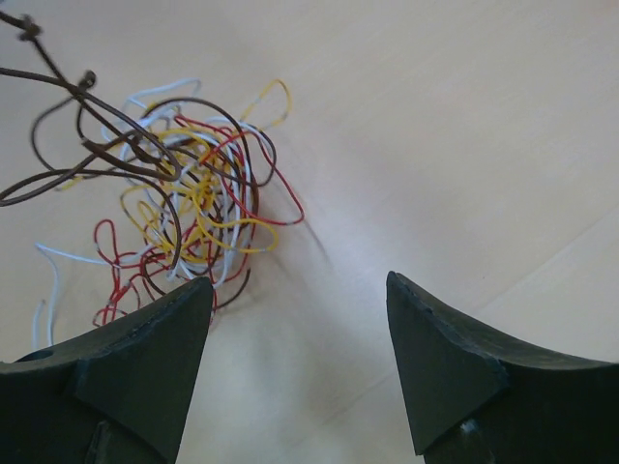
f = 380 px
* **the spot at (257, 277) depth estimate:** 22.1cm
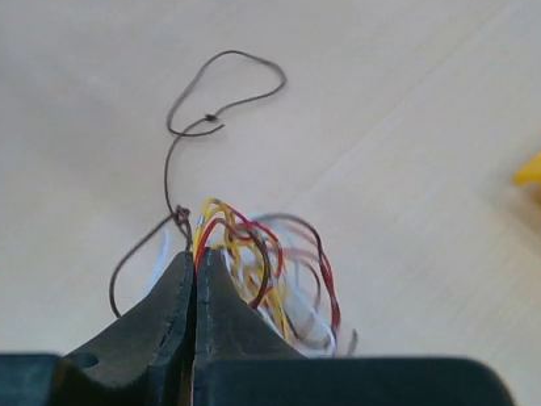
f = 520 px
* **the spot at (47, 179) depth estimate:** 36.3cm
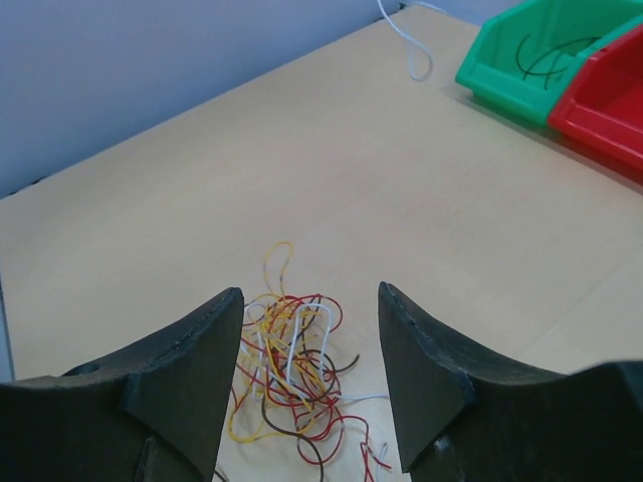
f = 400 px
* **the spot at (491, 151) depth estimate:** 42.3cm
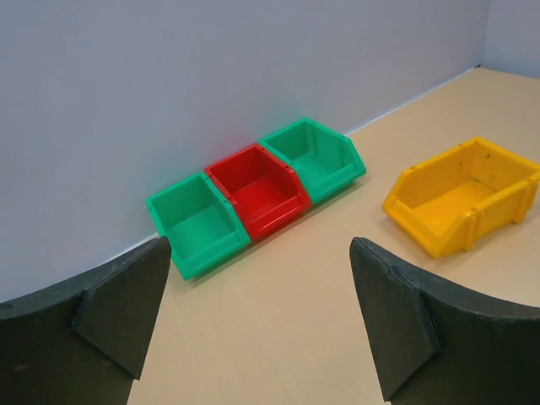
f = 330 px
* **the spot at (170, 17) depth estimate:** 48.2cm
